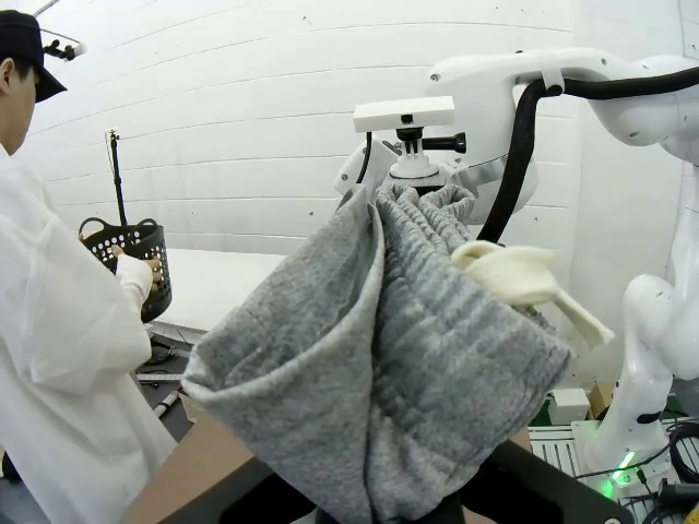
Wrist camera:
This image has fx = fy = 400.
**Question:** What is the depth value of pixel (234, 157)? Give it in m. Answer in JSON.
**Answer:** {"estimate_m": 1.83}

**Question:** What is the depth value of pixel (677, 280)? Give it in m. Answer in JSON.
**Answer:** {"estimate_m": 0.47}

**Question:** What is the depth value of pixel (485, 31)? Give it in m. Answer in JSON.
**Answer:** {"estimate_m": 1.44}

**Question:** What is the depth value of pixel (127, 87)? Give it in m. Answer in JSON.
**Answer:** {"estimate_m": 1.80}

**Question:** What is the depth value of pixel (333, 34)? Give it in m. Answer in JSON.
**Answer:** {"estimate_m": 1.57}

